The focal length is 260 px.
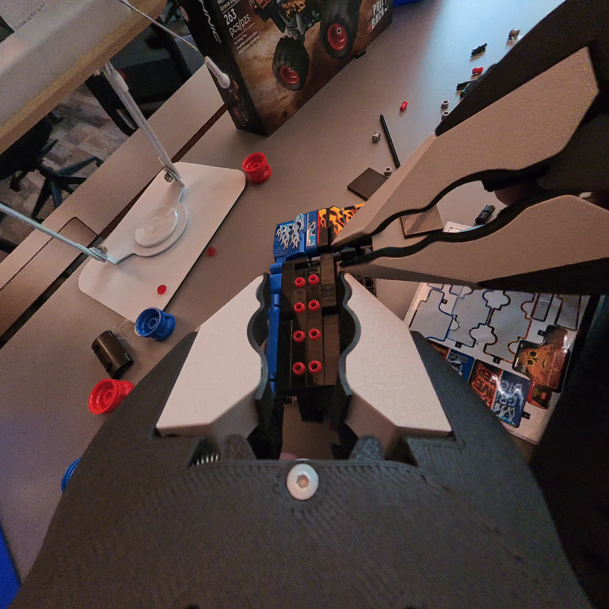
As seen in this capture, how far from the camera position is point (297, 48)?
30.8 cm

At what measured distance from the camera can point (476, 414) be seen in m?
0.065

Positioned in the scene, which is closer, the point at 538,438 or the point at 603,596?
the point at 603,596

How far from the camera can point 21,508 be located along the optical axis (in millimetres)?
232

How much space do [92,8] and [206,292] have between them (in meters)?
0.216

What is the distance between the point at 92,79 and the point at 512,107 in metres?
1.419

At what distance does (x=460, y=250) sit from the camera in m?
0.105

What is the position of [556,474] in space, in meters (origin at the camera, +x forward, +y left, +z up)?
(0.135, -0.133, -0.090)

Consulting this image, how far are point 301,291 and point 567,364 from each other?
17.7cm

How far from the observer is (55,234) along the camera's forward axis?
0.250 meters

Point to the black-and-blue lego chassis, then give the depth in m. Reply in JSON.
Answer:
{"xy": [306, 329], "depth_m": 0.129}

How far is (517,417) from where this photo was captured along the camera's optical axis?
0.160 meters

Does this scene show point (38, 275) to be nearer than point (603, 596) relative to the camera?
No

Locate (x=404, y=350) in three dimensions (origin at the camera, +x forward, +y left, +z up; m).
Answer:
(0.084, -0.033, -0.015)

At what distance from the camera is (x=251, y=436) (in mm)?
181

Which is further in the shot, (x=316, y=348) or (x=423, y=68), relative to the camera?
(x=423, y=68)

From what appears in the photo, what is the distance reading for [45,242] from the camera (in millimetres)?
407

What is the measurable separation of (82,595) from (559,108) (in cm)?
15.9
